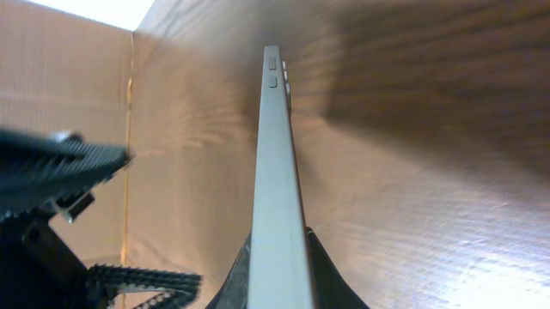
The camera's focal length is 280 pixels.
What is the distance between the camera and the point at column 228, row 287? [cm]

Maybe 6.3 cm.

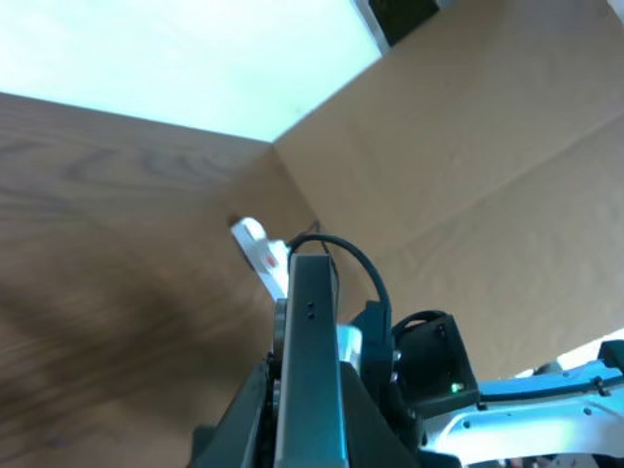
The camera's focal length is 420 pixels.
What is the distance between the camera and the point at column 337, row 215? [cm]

Maybe 110.8 cm.

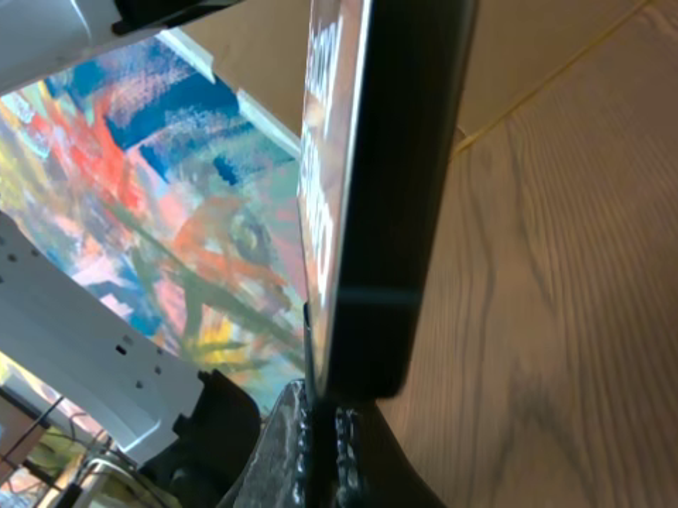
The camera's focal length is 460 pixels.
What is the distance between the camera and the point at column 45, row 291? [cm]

Maybe 29.2 cm.

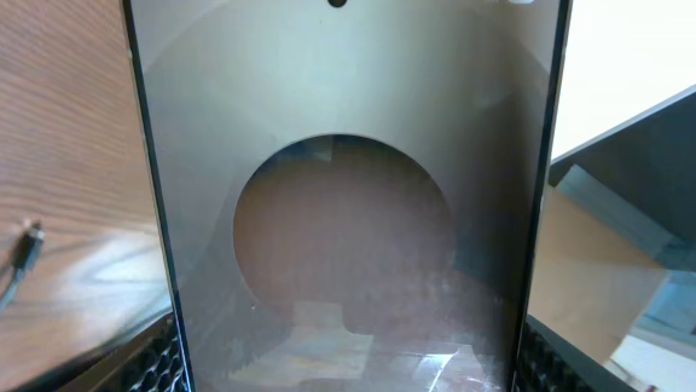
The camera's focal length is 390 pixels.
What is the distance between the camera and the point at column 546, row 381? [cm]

Maybe 7.4 cm.

